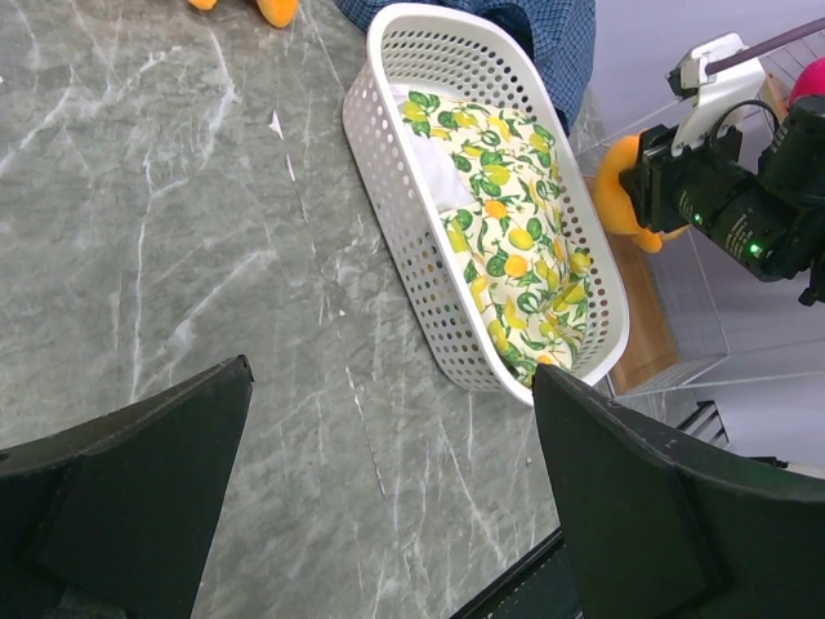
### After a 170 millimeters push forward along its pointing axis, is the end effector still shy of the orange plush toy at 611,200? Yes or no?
yes

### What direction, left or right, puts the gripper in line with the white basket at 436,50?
right

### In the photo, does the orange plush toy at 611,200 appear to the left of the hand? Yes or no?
no

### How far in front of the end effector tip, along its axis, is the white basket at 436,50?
approximately 41.2 centimeters

